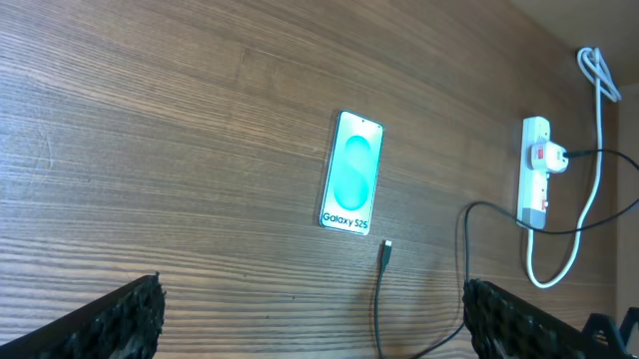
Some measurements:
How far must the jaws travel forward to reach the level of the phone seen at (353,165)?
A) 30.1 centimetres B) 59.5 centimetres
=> A)
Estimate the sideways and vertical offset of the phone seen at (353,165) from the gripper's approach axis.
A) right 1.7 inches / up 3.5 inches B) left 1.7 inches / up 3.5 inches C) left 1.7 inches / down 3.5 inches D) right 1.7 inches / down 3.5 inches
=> D)
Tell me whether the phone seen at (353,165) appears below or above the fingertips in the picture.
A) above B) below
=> A)
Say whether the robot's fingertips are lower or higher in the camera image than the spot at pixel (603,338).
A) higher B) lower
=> A)
